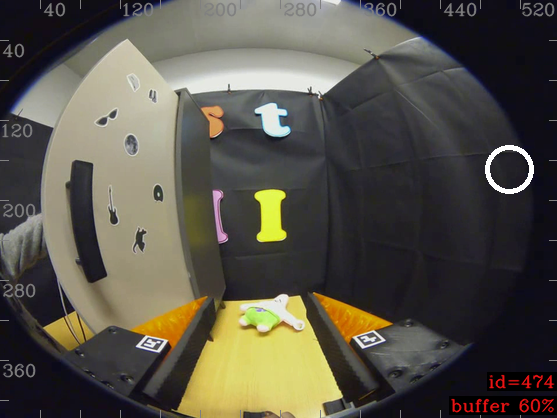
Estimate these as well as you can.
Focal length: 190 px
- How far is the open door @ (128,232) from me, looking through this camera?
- 0.22 m
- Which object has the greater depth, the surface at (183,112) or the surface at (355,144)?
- the surface at (355,144)
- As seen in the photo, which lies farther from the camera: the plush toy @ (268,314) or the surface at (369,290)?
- the surface at (369,290)
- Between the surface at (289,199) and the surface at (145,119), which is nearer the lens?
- the surface at (145,119)
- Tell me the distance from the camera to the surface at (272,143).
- 0.98 m
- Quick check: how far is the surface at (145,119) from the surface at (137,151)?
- 0.09 m
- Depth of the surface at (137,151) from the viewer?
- 0.25 m
